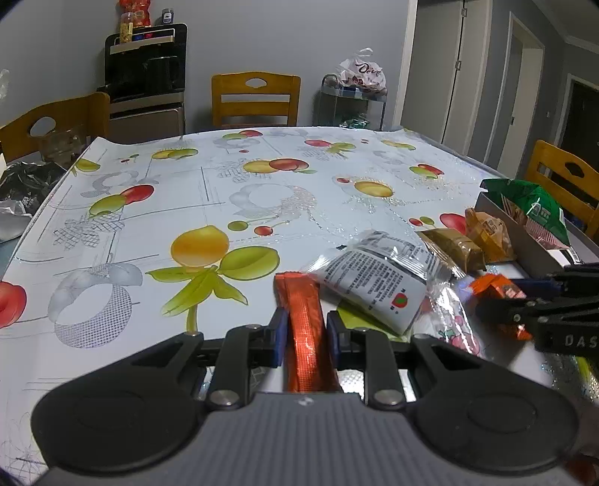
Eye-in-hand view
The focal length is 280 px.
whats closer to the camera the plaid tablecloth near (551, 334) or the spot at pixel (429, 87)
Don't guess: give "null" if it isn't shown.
null
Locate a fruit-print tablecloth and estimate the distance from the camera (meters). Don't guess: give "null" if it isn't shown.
(225, 193), 0.32m
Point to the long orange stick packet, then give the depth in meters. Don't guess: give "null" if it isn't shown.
(299, 295), 0.16m
